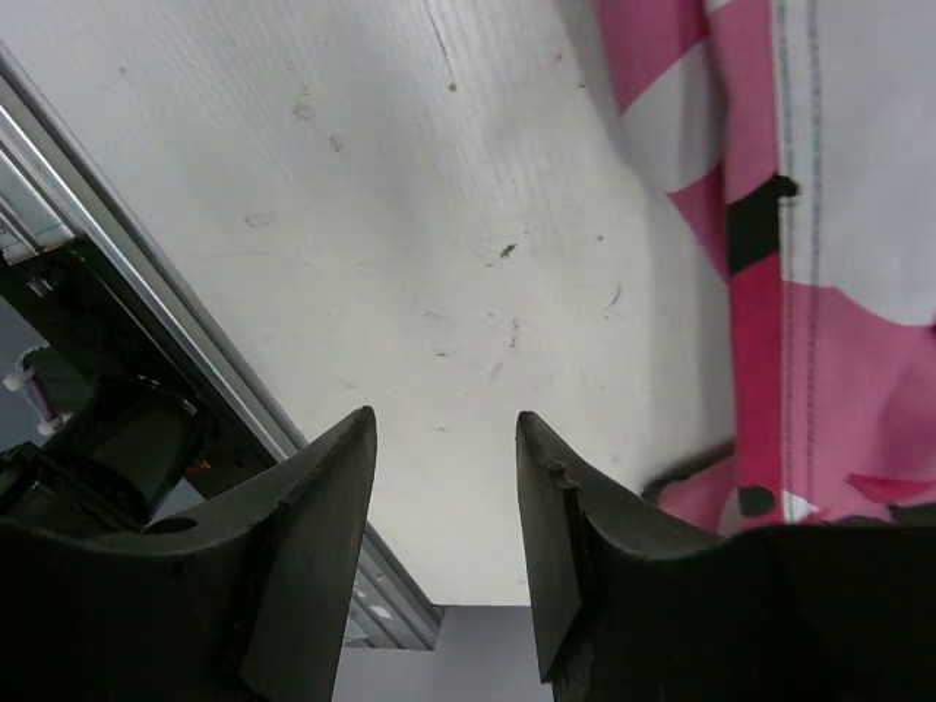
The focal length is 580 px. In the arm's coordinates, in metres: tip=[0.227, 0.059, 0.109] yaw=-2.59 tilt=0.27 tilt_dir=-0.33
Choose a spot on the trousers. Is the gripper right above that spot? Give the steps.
Trousers: at (819, 293)
Where the gripper would land: (495, 250)
Error right in the picture ≈ 0.096 m
Error up in the picture ≈ 0.024 m (measured in the arm's xy plane; from this camera angle, the point appears below the landing spot)
Picture right, in the arm's axes = (cos(yaw), sin(yaw)) = (cos(-2.59), sin(-2.59)) = (-0.852, -0.524)
Picture up, in the arm's axes = (-sin(yaw), cos(yaw)) = (0.524, -0.852)
Move = error right × picture right + error up × picture up = 0.096 × (-0.852, -0.524) + 0.024 × (0.524, -0.852) = (-0.069, -0.071) m
Goal = tip + move = (0.227, 0.059) + (-0.069, -0.071) = (0.158, -0.012) m
Distance to move = √((-0.069)² + (-0.071)²) = 0.099 m
Lined up (within 0.02 m)? 0.099 ≥ 0.02, so no
